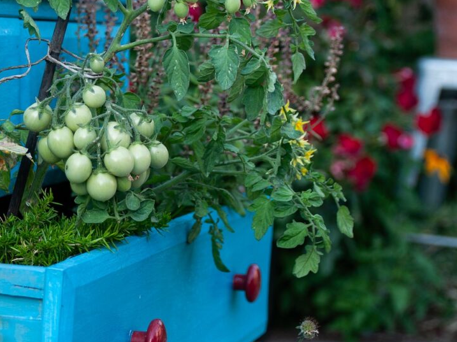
Prompt: In the real world, how wide is the green leaf @ (177, 71) in m?
Response: 0.02 m

Prompt: What's the distance to the cluster of green tomatoes @ (97, 142) from the camera position?
1. 1.20 m
2. 0.84 m
Response: 1.

Prompt: I want to know how far the green leaf @ (177, 71) is from the cluster of green tomatoes @ (97, 142).
1. 0.13 m
2. 0.08 m
Response: 1.

Prompt: Compute the real length of the green leaf @ (177, 71).
1. 0.10 m
2. 0.06 m
Response: 2.

